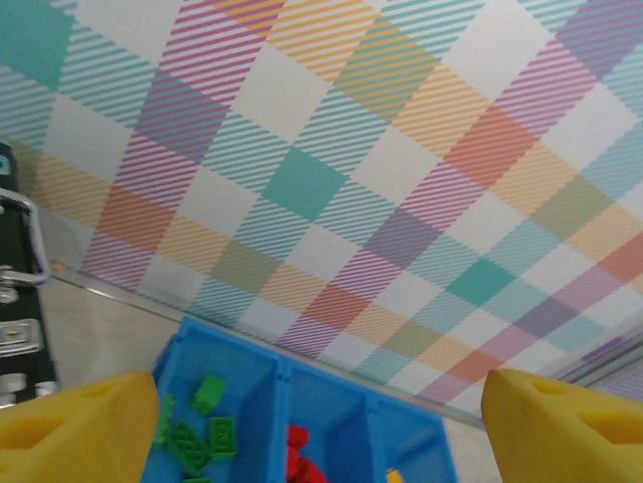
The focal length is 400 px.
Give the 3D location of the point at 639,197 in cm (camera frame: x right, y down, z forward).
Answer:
(46.9, -6.5, 56.5)

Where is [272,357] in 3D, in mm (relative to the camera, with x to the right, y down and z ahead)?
(-60, 159, 545)

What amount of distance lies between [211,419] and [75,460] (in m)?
0.519

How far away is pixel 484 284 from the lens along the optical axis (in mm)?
664

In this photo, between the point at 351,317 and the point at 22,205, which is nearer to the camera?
the point at 22,205

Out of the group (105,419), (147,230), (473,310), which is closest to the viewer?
(105,419)

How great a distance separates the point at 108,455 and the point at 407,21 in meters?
0.460

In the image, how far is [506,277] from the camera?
656 mm

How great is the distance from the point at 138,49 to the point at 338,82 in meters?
0.222

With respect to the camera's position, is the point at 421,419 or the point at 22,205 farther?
the point at 421,419

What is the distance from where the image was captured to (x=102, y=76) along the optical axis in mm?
441

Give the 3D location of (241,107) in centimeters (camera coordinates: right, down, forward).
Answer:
(-8.8, -16.1, 46.7)

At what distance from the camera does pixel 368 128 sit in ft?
1.601

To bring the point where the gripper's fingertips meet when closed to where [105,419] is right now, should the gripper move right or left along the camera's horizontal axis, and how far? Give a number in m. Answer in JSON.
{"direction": "left", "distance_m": 0.040}

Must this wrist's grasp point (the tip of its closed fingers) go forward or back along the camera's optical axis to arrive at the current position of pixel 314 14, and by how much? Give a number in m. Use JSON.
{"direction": "forward", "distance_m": 0.316}

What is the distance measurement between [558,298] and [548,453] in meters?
0.737

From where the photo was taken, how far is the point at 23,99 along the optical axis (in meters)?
0.452

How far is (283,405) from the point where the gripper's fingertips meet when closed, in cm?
44.7

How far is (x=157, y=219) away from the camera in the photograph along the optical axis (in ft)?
1.841

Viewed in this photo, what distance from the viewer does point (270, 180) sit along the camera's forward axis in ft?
1.737

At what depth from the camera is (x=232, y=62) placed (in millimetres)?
436

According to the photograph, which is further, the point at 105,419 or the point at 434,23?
the point at 434,23

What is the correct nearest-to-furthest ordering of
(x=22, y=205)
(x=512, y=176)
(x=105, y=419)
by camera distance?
1. (x=105, y=419)
2. (x=22, y=205)
3. (x=512, y=176)

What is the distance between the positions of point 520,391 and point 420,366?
77.8cm

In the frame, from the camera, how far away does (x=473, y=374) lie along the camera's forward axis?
82.9 centimetres

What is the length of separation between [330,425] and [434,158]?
0.442 meters

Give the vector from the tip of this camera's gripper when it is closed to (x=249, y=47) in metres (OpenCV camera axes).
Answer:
(-0.073, -0.247, 0.334)
